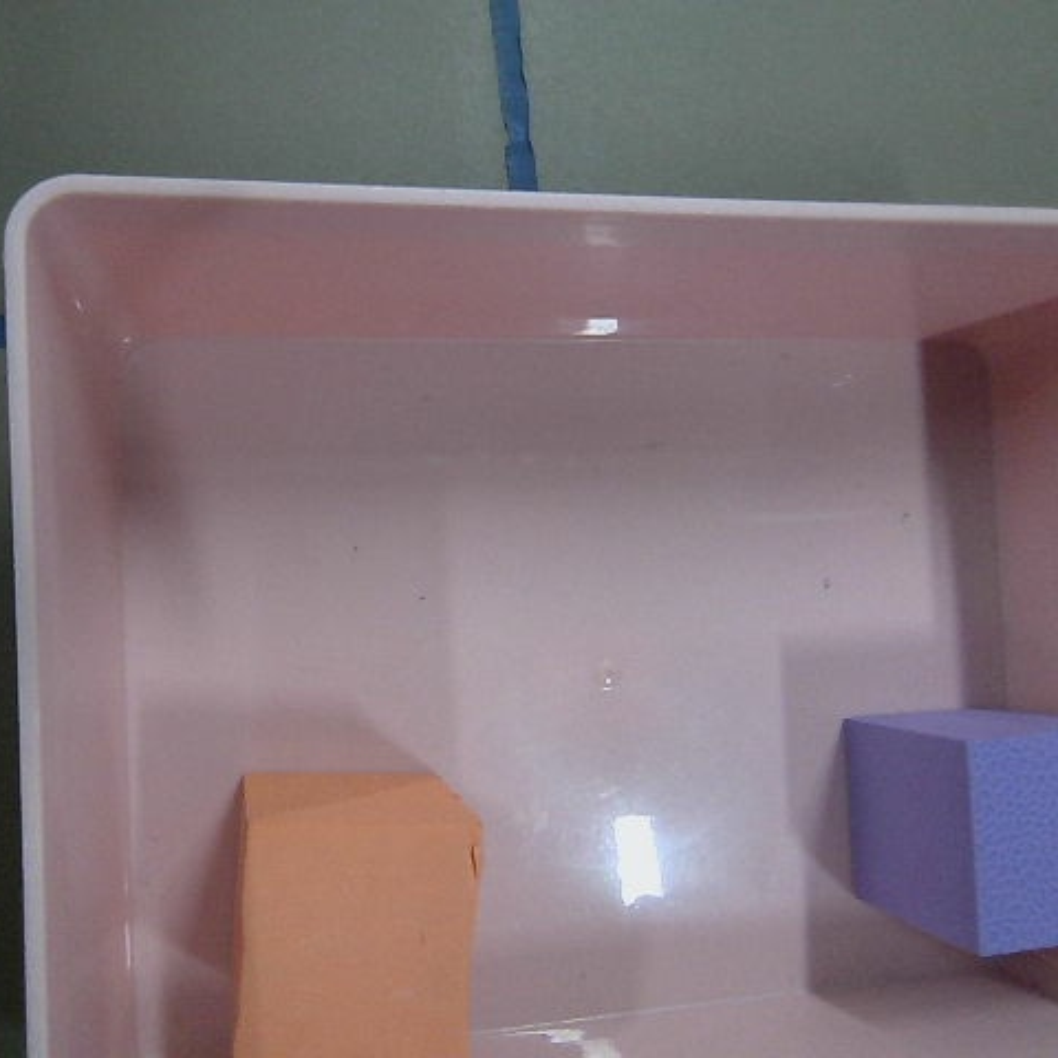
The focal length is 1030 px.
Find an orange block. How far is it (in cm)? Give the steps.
Pixel: (362, 865)
Edge pixels: (239, 913), (475, 918)
Apparent size = √((475 − 239)² + (918 − 913)²) = 236 px
Real size ≈ 6.0 cm
Depth = focal length × real size ÷ apparent size = 1030 × 6.0 ÷ 236 = 26.2 cm
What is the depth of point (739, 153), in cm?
35.6
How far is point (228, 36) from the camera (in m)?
0.324
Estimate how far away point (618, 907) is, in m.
0.332
